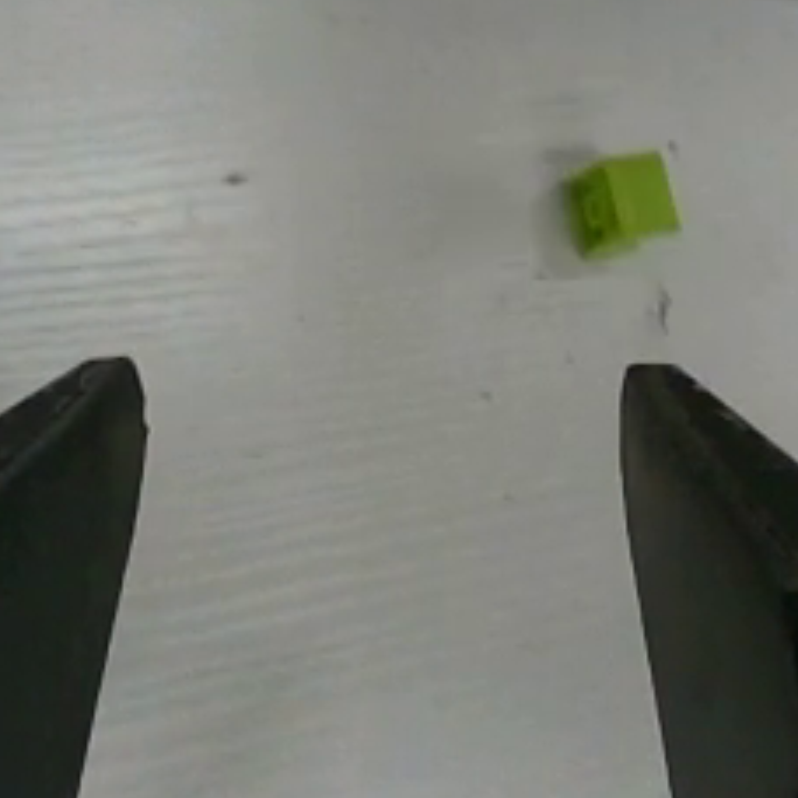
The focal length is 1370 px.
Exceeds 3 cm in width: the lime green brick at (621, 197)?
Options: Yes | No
No
